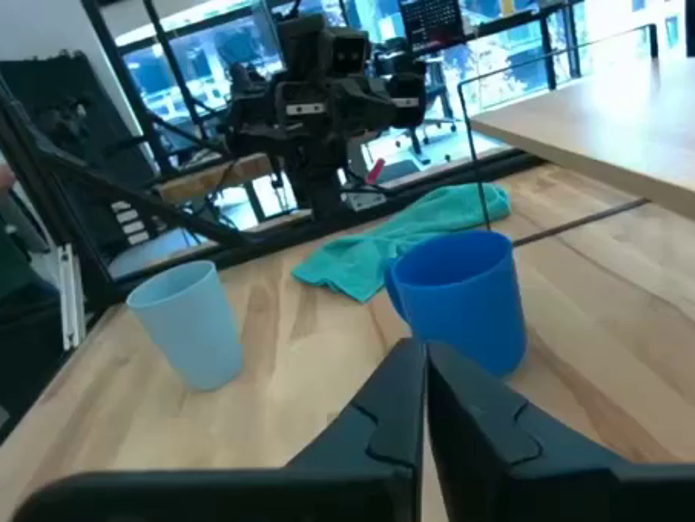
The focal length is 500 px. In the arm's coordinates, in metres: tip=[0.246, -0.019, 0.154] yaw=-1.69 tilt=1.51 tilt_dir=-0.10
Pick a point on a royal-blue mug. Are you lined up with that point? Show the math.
Royal-blue mug: pixel (454, 294)
Spot straight below the gripper: below the picture
Offset right in the picture ≈ 0.010 m
Offset up in the picture ≈ 0.193 m
Picture right, in the arm's axes = (cos(yaw), sin(yaw)) = (cos(-1.69), sin(-1.69)) = (-0.119, -0.993)
Picture up, in the arm's axes = (-sin(yaw), cos(yaw)) = (0.993, -0.119)
Move = offset right × picture right + offset up × picture up = 0.010 × (-0.119, -0.993) + 0.193 × (0.993, -0.119) = (0.190, -0.033) m
Target = tip + move = (0.246, -0.019) + (0.190, -0.033) = (0.436, -0.052) m
Distance to move = √(0.190² + (-0.033)²) = 0.193 m
Lined up (within 0.02 m)? 0.193 ≥ 0.02, so no
